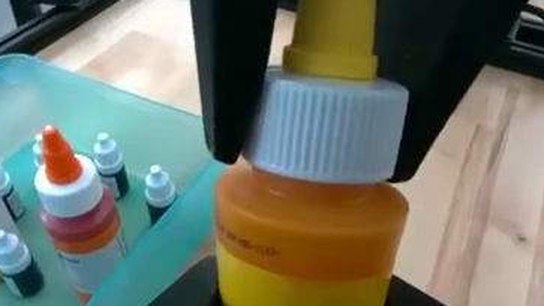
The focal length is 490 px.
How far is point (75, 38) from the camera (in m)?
0.47
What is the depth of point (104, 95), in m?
0.32
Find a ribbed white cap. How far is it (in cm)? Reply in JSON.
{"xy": [327, 134], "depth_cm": 7.1}
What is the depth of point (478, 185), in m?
0.36
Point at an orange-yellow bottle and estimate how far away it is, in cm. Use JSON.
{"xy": [310, 213], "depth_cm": 7.5}
